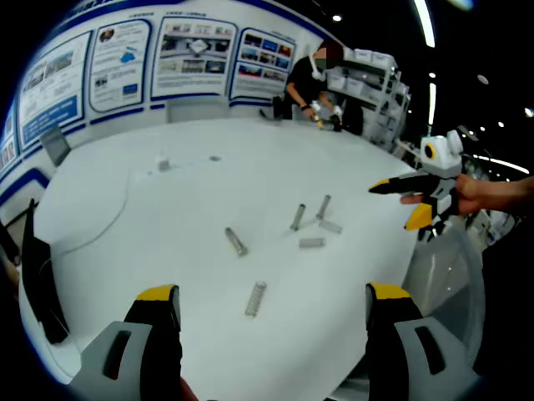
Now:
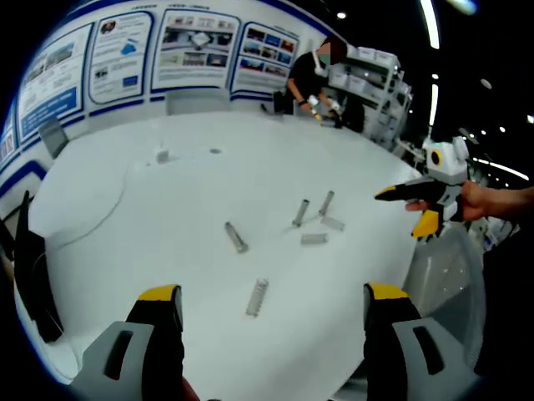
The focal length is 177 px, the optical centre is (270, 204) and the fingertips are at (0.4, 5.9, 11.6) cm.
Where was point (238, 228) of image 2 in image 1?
[238, 233]
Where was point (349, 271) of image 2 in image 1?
[348, 272]
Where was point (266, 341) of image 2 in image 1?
[265, 340]
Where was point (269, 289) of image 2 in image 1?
[267, 290]
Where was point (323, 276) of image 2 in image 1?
[321, 278]
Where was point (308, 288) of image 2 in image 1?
[306, 290]
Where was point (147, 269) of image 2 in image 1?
[148, 272]
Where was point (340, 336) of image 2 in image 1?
[340, 336]
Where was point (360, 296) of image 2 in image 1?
[361, 297]
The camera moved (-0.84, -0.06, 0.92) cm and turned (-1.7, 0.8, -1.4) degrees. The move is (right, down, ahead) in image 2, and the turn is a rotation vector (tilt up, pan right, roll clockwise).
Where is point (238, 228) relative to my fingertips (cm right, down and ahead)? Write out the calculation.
Same point in image 1: (238, 233)
Lens distortion: small
Without the rotation = (238, 233) rotated by (1.7, -0.8, 1.4) degrees = (235, 227)
Parallax in x = 235 − 238 = -3 px, too small to triangulate
Estimated depth ≈ 29.9 cm
Right of the camera = (x − centre x) × depth ÷ focal length = (238 − 270) × 29.9 ÷ 177 = -5.4 cm
Down from the camera = (y − centre y) × depth ÷ focal length = (228 − 204) × 29.9 ÷ 177 = 4.1 cm
Offset = (right, down, depth) − fingertips = (-5.4, 4.1, 29.9) − (0.4, 5.9, 11.6) = (-5.8, -1.8, 18.3) cm
Between the fingers? no
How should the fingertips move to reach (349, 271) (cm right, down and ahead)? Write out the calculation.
Same point in image 1: (348, 272)
Lens distortion: too large to triangulate
Estimated depth ≈ 27.2 cm
Right of the camera ≈ 13.8 cm
Down from the camera ≈ 11.6 cm
Offset = (right, down, depth) − fingertips = (13.8, 11.6, 27.2) − (0.4, 5.9, 11.6) = (13.4, 5.7, 15.6) cm
Between the fingers? no
